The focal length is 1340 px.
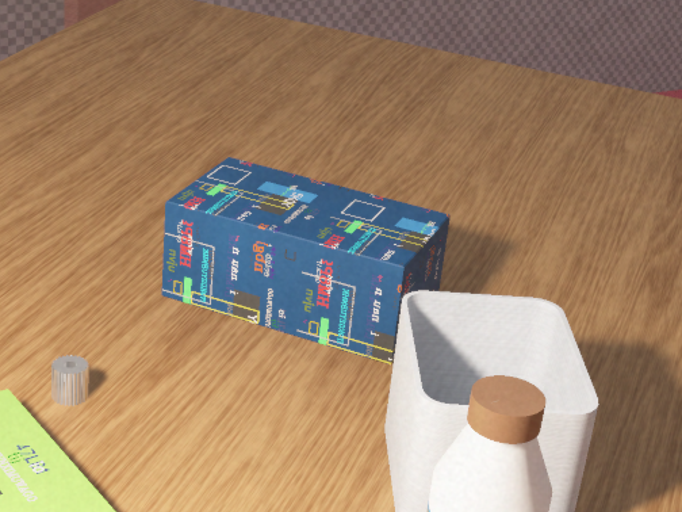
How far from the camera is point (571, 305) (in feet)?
2.988

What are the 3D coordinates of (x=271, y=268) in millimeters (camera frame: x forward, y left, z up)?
(824, 43, -8)

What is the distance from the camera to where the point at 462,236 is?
0.991 meters

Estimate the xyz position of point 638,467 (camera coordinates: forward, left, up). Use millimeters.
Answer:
(747, -166, -118)

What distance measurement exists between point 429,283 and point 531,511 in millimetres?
330

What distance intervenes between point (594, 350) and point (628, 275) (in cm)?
11.9

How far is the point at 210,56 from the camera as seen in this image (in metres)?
1.295

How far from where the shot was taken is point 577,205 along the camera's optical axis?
1.062 meters

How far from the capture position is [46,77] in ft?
3.934

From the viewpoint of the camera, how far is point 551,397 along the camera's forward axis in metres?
0.732

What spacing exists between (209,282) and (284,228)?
2.62 inches

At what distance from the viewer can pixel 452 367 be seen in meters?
0.755

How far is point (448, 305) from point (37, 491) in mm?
241

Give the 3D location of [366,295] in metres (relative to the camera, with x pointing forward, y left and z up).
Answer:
(0.805, -0.015, -0.024)

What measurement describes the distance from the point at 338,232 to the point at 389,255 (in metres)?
0.039

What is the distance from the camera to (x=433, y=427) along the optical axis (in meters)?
0.639

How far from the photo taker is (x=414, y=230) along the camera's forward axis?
83.2 cm
